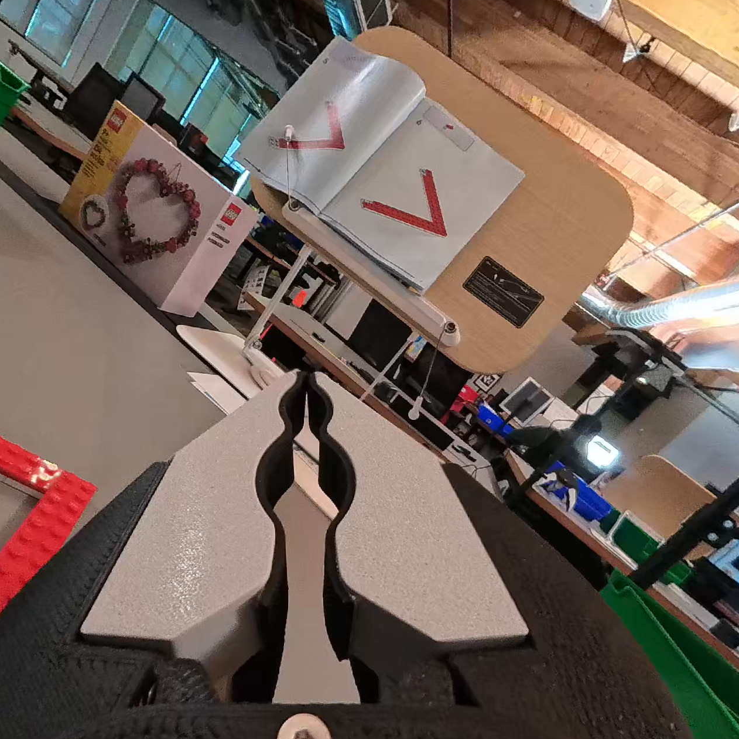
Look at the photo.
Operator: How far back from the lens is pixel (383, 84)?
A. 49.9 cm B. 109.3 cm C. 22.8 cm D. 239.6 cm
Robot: A
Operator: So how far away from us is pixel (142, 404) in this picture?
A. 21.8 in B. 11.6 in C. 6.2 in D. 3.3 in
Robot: B
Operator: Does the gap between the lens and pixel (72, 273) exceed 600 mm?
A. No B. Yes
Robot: A
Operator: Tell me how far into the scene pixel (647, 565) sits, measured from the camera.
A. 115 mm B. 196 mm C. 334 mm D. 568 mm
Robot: D
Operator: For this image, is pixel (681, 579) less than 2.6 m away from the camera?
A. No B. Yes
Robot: B
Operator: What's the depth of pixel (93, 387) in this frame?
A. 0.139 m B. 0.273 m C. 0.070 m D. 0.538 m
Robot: B
